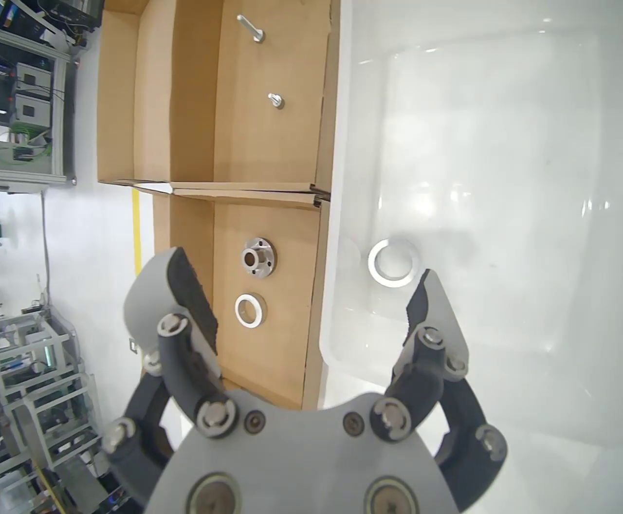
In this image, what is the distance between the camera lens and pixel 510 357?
0.203 meters

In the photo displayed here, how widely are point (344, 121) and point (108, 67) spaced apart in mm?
501

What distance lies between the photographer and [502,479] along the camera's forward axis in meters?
0.213

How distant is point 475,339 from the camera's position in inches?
8.51

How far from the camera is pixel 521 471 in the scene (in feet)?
0.669

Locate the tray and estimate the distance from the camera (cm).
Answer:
(360,146), 24.4 cm

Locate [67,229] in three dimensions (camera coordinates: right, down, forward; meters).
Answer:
(-2.638, -0.339, 2.440)

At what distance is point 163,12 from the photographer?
0.977ft

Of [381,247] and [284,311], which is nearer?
[381,247]

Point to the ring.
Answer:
(374, 264)

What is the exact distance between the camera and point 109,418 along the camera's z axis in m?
2.582

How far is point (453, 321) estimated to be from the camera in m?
0.094

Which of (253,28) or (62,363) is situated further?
(62,363)

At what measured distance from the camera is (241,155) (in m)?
0.318

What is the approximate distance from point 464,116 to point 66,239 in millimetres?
3651

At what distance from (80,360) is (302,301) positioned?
13.054ft

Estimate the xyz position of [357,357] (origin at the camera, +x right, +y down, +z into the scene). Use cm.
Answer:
(6.4, 11.6, 27.7)

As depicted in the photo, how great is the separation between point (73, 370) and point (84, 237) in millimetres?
1925

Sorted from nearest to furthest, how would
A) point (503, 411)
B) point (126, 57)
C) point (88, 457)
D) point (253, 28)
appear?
point (503, 411) < point (253, 28) < point (126, 57) < point (88, 457)
